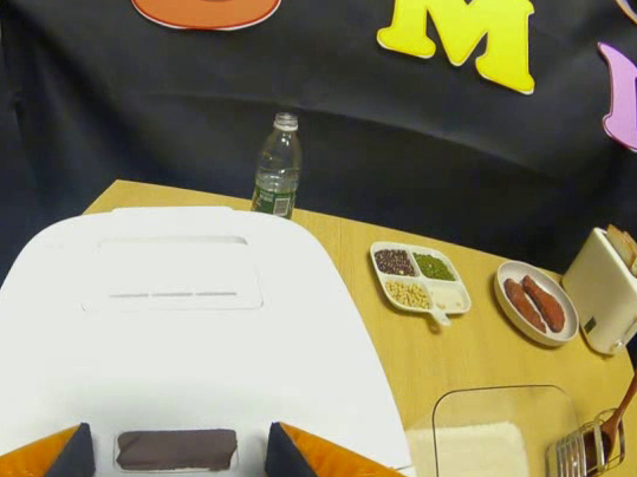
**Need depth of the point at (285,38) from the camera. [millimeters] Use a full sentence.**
The z-distance from the camera to the point at (285,38) is 554 mm.

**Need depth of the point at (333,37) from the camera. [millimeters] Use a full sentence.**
The z-distance from the camera to the point at (333,37) is 559 mm.

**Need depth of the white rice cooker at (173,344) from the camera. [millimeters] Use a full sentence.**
The z-distance from the camera to the white rice cooker at (173,344) is 182 mm.

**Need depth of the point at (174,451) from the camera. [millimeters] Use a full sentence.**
The z-distance from the camera to the point at (174,451) is 130 mm.

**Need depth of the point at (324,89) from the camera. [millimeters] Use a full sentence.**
The z-distance from the camera to the point at (324,89) is 604 mm.

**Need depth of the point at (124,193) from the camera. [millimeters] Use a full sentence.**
The z-distance from the camera to the point at (124,193) is 564 mm.

